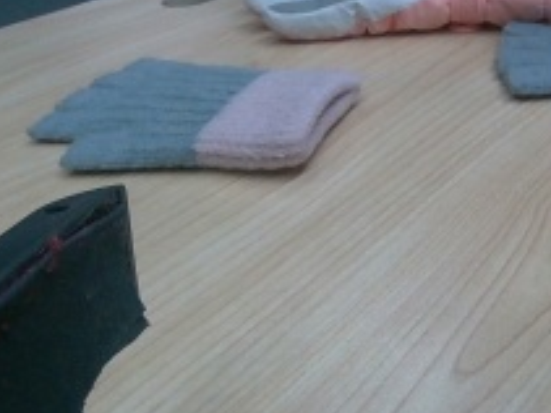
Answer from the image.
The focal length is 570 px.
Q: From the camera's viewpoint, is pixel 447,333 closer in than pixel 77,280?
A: No.
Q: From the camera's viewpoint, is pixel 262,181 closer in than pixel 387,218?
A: No.
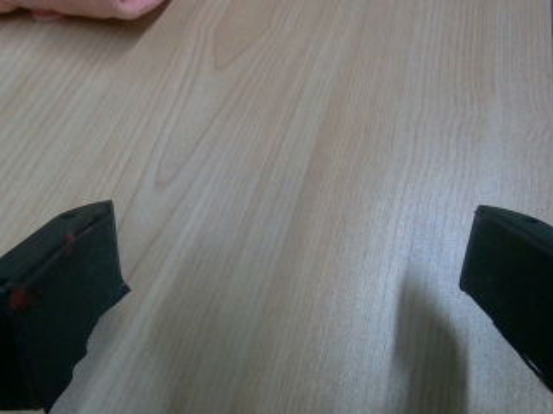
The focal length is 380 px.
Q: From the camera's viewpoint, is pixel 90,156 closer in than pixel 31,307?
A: No.
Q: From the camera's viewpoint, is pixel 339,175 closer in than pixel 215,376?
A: No.
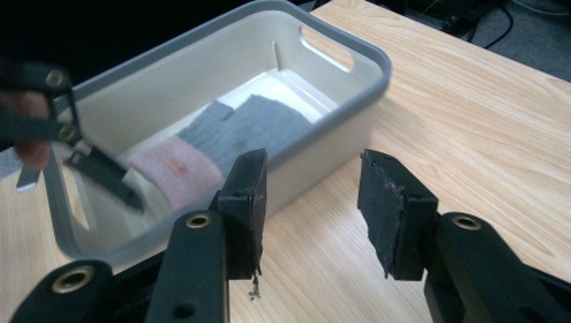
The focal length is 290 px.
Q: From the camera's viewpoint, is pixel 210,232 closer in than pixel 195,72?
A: Yes.
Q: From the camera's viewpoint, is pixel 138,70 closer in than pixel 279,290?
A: No.
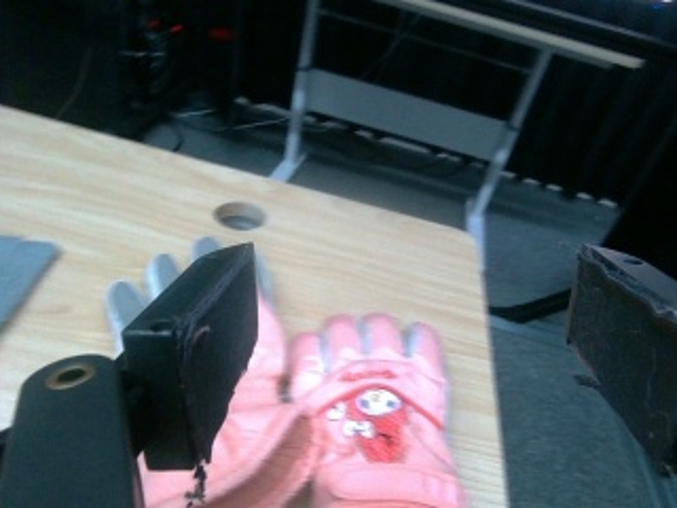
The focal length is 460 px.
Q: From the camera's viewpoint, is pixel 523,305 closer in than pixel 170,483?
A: No.
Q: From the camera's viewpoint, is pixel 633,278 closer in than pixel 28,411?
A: No.
